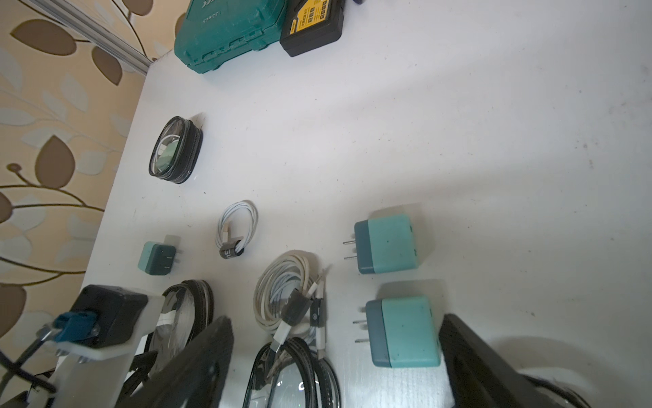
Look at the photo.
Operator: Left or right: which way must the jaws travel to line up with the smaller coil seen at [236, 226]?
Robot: Left
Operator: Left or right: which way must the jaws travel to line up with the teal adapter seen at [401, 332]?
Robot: Right
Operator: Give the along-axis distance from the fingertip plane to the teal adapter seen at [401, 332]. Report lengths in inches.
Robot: 1.7 in
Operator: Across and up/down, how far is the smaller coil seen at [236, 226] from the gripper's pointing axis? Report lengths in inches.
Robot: Left: 5.1 in; down: 3.1 in
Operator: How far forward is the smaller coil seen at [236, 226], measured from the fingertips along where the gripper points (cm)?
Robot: 19.7 cm
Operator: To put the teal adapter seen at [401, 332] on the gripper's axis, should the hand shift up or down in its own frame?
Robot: Down
